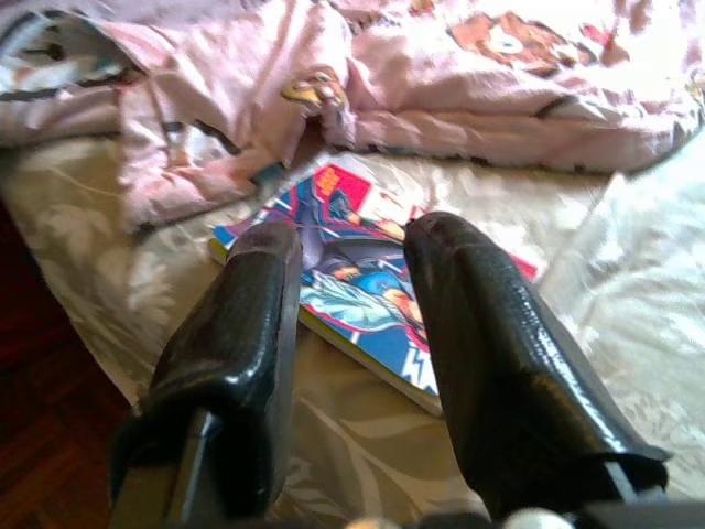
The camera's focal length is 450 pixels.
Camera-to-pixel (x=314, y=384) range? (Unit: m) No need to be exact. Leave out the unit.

0.29

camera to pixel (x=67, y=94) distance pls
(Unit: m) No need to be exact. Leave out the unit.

0.45

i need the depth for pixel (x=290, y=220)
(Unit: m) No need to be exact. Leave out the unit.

0.36

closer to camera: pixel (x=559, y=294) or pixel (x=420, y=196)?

pixel (x=559, y=294)

